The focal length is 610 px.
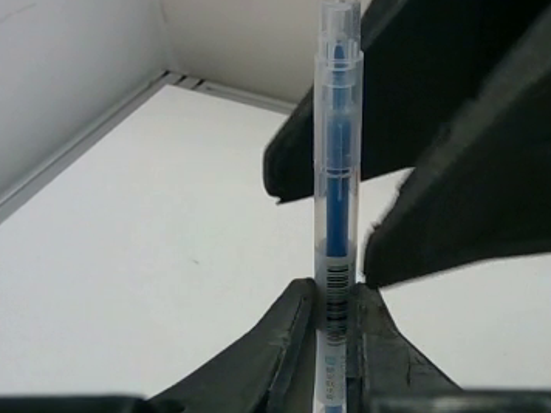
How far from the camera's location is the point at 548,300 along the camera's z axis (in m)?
0.554

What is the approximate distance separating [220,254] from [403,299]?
0.190 metres

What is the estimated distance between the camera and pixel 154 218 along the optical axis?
672 millimetres

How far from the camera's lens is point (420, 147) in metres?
0.158

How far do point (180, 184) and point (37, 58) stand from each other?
0.765 feet

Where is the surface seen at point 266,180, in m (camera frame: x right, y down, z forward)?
(-0.001, -0.006, 0.140)

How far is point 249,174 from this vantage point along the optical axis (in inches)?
28.45

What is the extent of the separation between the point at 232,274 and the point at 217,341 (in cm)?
8.0

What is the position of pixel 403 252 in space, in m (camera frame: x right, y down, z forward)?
(0.024, 0.009, 0.110)

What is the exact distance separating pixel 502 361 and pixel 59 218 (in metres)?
0.476

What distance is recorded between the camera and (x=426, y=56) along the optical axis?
14.7 centimetres

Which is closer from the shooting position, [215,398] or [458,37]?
[215,398]

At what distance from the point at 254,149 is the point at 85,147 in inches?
8.29

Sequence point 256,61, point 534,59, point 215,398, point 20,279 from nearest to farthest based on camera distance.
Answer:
point 215,398, point 534,59, point 20,279, point 256,61

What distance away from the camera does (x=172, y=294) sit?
58.9 centimetres

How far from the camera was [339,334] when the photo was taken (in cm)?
14.6

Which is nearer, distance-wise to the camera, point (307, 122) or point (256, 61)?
point (307, 122)

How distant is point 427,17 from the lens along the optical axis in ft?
0.467

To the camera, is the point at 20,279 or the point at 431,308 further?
the point at 20,279

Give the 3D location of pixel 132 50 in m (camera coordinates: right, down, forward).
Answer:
(-0.198, -0.219, 0.892)

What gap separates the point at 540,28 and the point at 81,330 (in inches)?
20.76

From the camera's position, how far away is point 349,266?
13.5cm

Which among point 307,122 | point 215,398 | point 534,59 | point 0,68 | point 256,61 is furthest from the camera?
point 256,61
